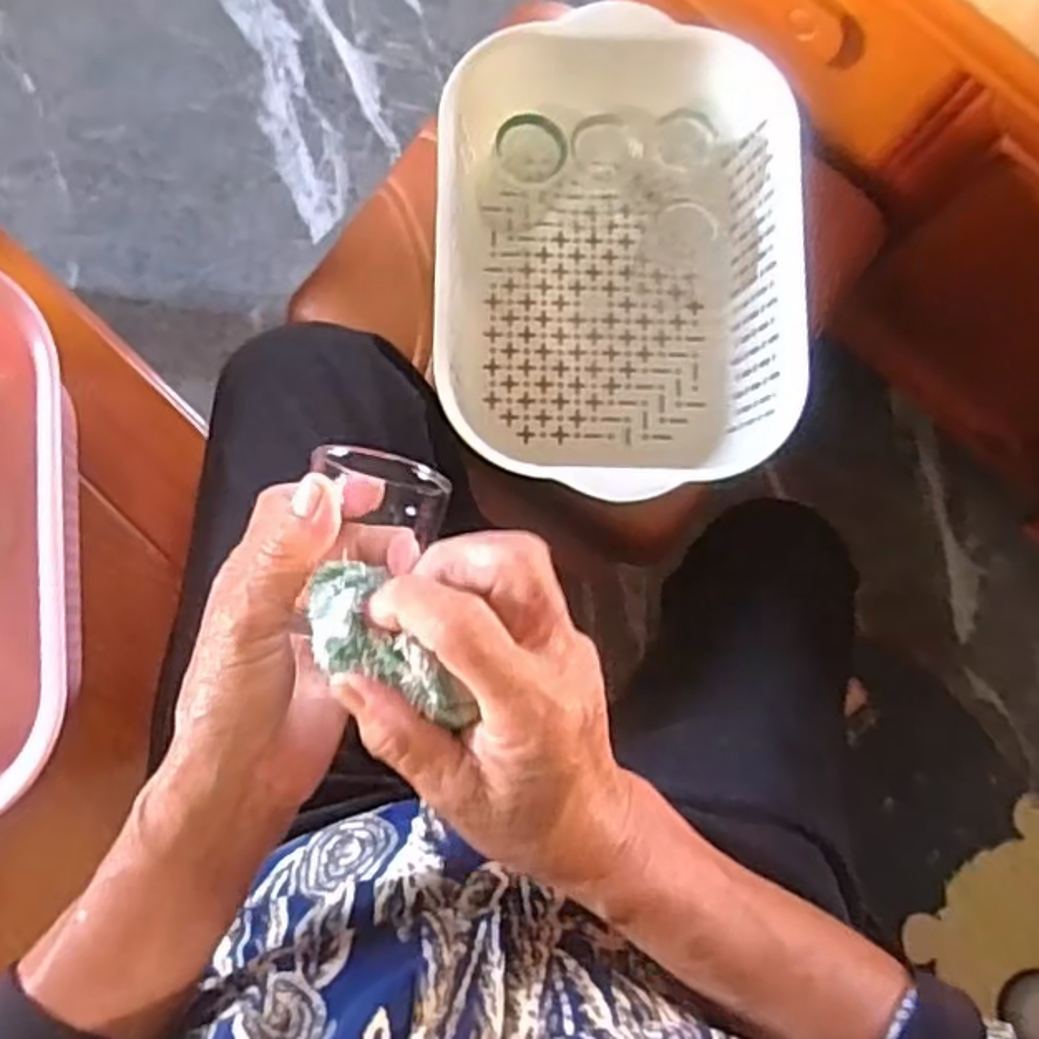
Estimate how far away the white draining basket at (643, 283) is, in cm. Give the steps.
Opposite edges: (621, 0), (621, 505)
True size: about 32.6 cm
Size in the image = 505 - 0 = 505 px
Focal length: about 960 px
Depth = focal length * true size / size in the image = 960 * 32.6 / 505 = 62.0 cm
